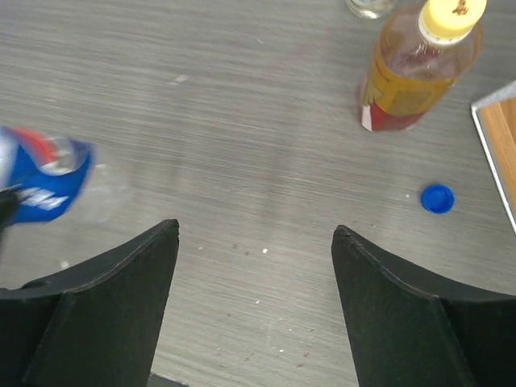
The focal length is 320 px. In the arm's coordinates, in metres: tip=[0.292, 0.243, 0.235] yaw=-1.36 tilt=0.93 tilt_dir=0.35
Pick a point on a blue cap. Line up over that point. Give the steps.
Blue cap: at (438, 197)
Where the gripper would land: (292, 216)
Offset right in the picture ≈ 0.157 m
Offset up in the picture ≈ 0.022 m
Picture right, in the arm's axes = (cos(yaw), sin(yaw)) = (cos(-1.36), sin(-1.36)) = (0.209, -0.978)
Picture up, in the arm's axes = (-sin(yaw), cos(yaw)) = (0.978, 0.209)
Move = offset right * picture right + offset up * picture up = 0.157 * (0.209, -0.978) + 0.022 * (0.978, 0.209) = (0.054, -0.149) m
Goal = tip + move = (0.292, 0.243) + (0.054, -0.149) = (0.346, 0.094) m
Length of the move = sqrt(0.054^2 + (-0.149)^2) = 0.158 m
Lined up before the move (within 0.02 m)? 0.158 >= 0.02, so no
